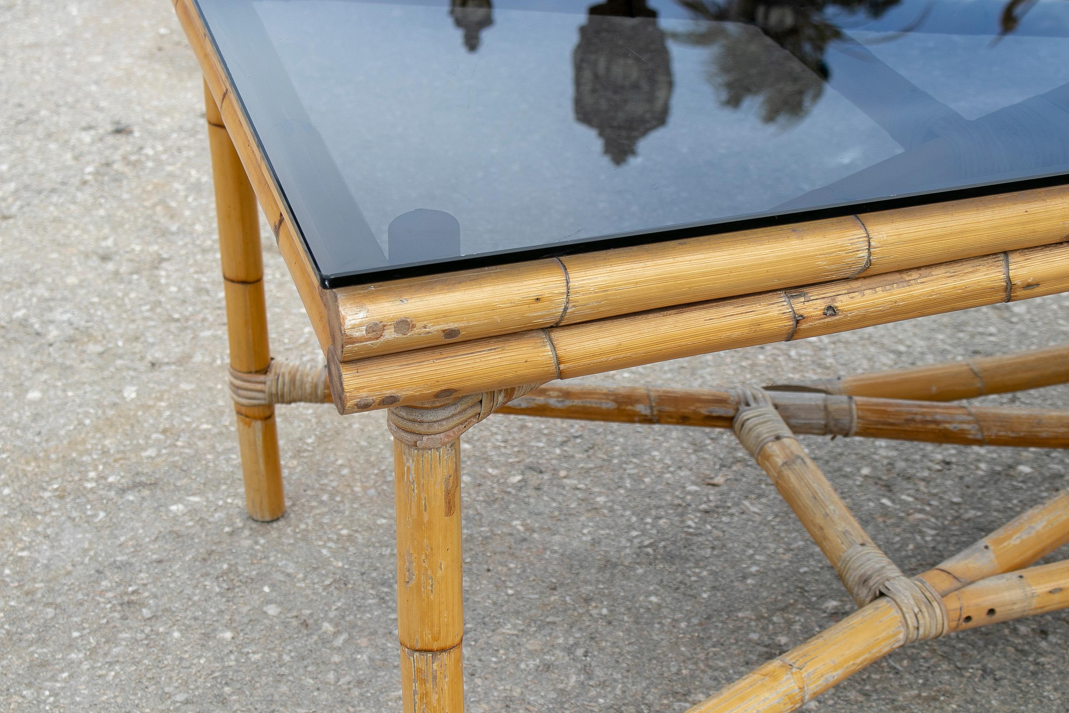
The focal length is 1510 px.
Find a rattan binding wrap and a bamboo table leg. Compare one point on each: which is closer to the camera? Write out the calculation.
Rattan binding wrap: at (447, 416), depth ≈ 117.5 cm
Bamboo table leg: at (246, 317), depth ≈ 173.7 cm
Depths: 117.5 < 173.7
Answer: rattan binding wrap
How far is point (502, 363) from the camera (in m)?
1.139
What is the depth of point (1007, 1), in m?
1.673
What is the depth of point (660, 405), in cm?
179.1
